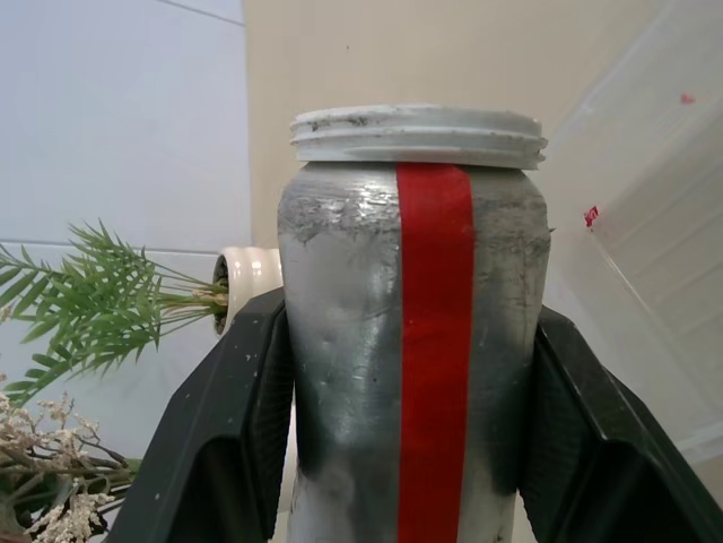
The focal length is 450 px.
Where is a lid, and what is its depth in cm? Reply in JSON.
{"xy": [420, 132], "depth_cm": 6.2}
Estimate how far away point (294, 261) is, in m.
0.070
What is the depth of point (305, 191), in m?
0.068
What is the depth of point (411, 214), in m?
0.061
